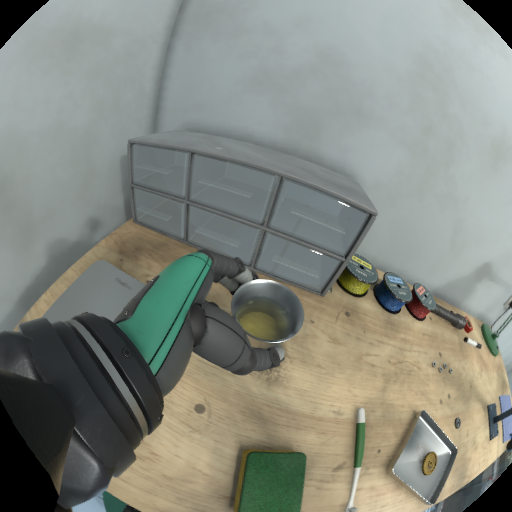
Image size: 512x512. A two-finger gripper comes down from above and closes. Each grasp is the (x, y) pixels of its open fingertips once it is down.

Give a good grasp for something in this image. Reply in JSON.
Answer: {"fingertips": [[385, 485], [403, 474]]}

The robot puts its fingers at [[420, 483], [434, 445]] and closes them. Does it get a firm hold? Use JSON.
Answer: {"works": true}

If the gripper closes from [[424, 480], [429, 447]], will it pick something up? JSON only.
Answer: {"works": true}

